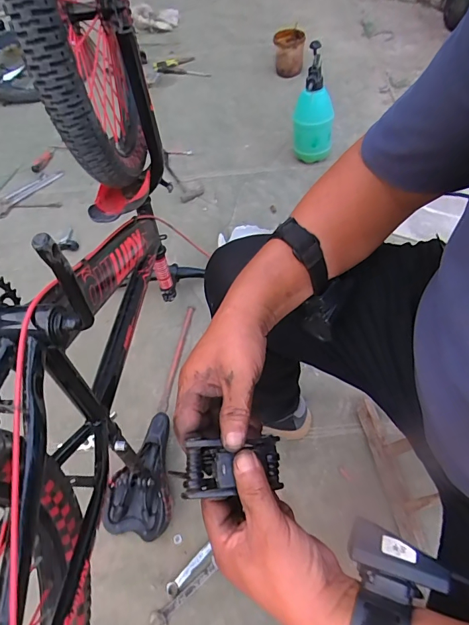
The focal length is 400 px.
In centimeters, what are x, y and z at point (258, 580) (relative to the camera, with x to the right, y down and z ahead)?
(1.8, 19.5, 29.0)

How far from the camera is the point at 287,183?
1.240 meters

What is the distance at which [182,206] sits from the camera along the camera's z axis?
1246 millimetres

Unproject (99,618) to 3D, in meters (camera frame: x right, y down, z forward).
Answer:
(-0.234, 0.531, 0.696)

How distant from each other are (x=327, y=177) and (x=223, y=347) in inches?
7.79

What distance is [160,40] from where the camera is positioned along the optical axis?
1.735m

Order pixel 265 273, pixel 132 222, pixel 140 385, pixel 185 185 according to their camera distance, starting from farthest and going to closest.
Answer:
1. pixel 185 185
2. pixel 140 385
3. pixel 132 222
4. pixel 265 273

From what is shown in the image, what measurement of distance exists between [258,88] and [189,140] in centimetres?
37.4

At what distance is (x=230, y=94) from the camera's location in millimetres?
1557

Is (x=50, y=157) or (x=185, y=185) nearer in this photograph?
(x=185, y=185)

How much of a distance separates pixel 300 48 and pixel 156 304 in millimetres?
1059

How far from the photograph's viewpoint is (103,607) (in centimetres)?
71.0

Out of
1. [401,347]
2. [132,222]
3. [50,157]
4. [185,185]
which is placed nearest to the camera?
[401,347]

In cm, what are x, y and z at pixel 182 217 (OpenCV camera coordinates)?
(-15.8, -28.9, 121.6)

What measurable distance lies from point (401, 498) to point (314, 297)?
0.540 metres

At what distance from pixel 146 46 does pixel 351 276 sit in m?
1.764

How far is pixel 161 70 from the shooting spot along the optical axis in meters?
1.621

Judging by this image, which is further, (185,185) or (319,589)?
(185,185)

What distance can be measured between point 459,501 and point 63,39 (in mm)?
619

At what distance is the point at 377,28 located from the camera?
62.81 inches

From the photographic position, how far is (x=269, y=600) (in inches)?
11.28

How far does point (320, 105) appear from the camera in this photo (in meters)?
1.109

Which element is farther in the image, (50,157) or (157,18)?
(157,18)
